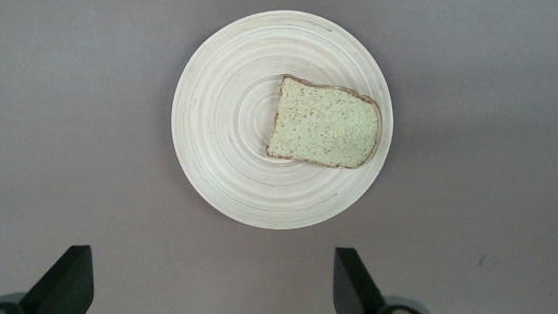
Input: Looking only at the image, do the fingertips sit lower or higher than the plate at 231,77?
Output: In the image, the fingertips appear lower than the plate at 231,77.
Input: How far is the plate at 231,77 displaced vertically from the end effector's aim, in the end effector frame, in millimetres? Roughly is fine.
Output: Move 80 millimetres up.
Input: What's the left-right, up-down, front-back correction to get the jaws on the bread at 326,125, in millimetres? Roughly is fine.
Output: You'd move 129 millimetres to the right, 15 millimetres up and 404 millimetres forward.
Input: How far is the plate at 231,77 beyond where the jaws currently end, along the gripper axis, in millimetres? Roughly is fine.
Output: It's 424 millimetres.
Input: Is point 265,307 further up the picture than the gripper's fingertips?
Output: No.
